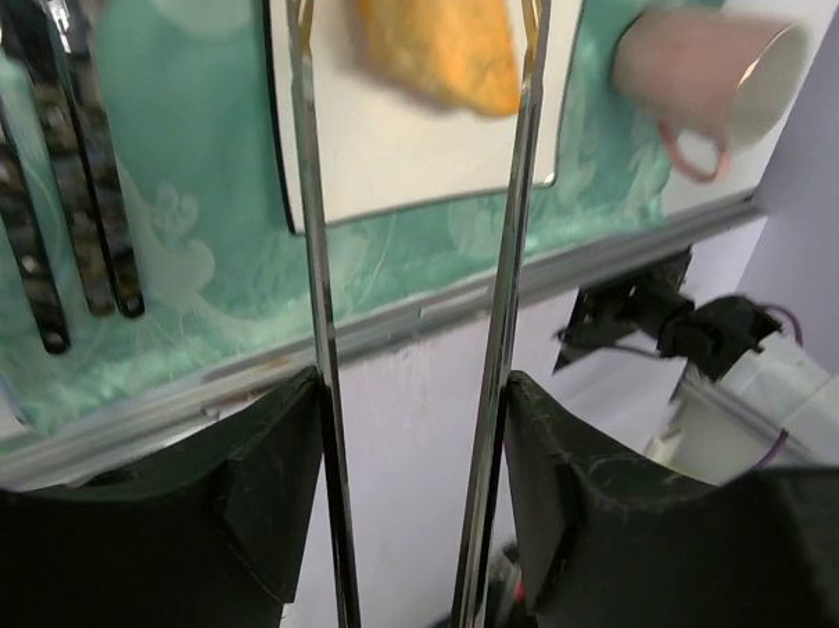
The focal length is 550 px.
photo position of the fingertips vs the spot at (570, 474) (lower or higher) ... higher
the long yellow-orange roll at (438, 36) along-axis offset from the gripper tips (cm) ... 18.3
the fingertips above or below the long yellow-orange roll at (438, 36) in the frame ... below
